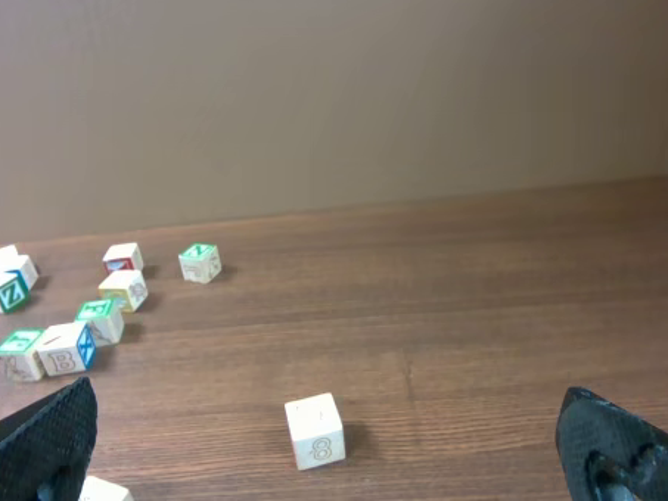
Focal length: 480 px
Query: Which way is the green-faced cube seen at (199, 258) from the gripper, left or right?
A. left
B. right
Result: A.
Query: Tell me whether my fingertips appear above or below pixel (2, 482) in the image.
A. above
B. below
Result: A.
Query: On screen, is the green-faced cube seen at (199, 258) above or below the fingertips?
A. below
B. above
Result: B.
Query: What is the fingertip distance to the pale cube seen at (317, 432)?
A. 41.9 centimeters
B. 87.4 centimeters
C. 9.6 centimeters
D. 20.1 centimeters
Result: D.
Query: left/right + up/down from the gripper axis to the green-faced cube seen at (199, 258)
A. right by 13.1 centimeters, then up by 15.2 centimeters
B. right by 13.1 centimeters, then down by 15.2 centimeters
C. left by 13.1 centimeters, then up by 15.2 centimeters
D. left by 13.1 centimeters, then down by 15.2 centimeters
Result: D.
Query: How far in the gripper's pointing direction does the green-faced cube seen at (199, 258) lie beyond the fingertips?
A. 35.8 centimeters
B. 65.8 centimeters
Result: A.
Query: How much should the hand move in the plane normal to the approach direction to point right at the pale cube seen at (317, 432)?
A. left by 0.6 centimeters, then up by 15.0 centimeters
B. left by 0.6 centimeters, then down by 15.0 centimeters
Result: B.
